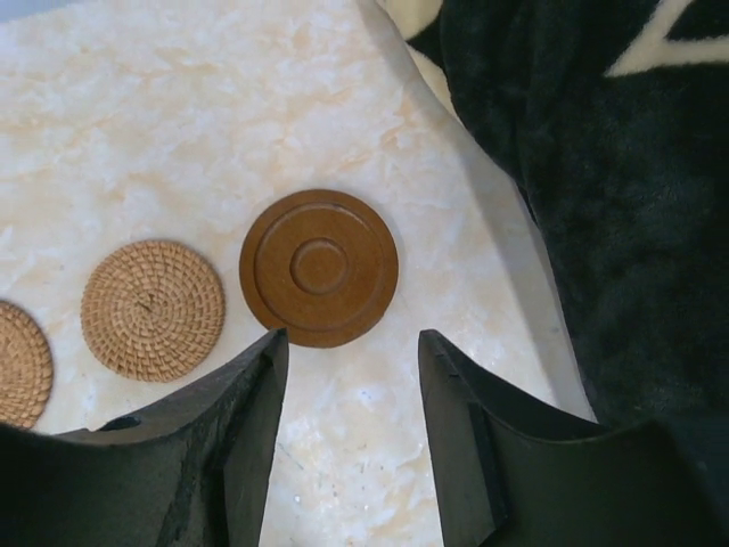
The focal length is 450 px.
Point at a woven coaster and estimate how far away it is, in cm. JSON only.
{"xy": [153, 307], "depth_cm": 30.6}
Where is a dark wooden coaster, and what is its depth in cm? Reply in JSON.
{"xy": [320, 253], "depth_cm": 30.9}
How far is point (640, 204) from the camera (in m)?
0.191
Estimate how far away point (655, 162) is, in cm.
17.9
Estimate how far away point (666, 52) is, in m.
0.163
